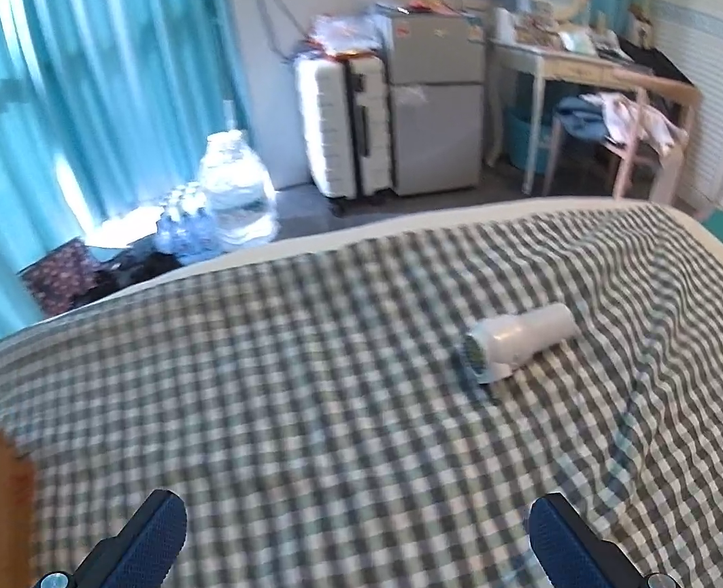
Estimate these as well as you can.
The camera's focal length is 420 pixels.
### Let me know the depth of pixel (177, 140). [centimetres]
174.2 cm.

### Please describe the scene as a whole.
A bed with a dark and white checked cover fills the foreground, and a pale hair dryer rests on it. Behind the bed are bright blue curtains, bottles on the floor, a white suitcase, a grey refrigerator, and a desk with a chair that has clothing on it. Two dark gripper fingers are visible at the bottom edge.

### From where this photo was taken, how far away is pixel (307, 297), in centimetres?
36.2 cm.

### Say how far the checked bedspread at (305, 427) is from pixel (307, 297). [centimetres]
12.2 cm.

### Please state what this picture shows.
The picture shows a light-coloured hair dryer lying on a bed with a checked cover, in a room with blue curtains, a suitcase, a small refrigerator and a desk.

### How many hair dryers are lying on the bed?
There is one hair dryer on the bed.

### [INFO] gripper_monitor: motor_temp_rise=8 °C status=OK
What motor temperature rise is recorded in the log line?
8 °C

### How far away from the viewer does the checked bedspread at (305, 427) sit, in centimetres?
28.0 cm.

